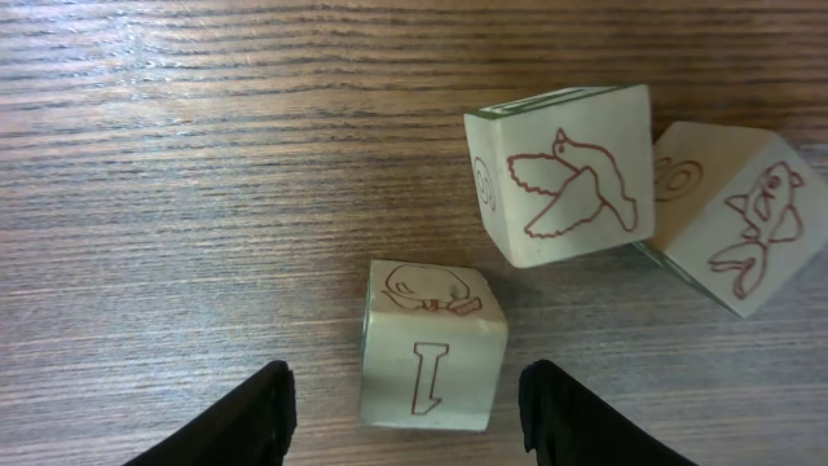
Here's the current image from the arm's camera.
How far away from the fingertips is the pale wooden cube @ <435, 321>? Reply in plain English.
=> 1.8 centimeters in a straight line.
